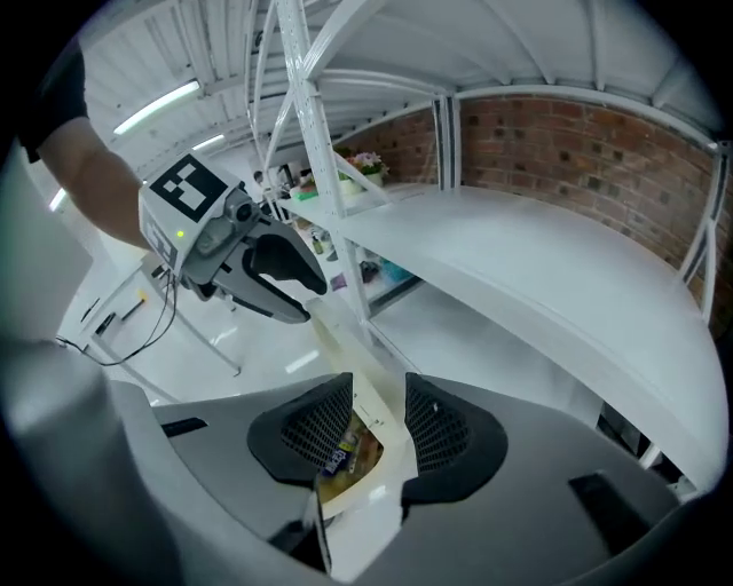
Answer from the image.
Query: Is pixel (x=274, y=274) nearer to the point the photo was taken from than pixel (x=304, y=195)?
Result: yes
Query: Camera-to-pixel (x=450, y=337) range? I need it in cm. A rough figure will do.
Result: Its depth is about 60 centimetres.
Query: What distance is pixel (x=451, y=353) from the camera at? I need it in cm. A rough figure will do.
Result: 55 centimetres.
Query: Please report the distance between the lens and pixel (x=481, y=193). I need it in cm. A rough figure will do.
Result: That's 52 centimetres.
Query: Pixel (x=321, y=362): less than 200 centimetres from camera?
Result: yes
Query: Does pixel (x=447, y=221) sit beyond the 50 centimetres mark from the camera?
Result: no
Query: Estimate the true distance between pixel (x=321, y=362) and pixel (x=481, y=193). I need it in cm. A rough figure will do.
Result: Close to 103 centimetres.
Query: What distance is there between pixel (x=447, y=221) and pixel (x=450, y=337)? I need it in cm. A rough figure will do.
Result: Somewhere around 43 centimetres.
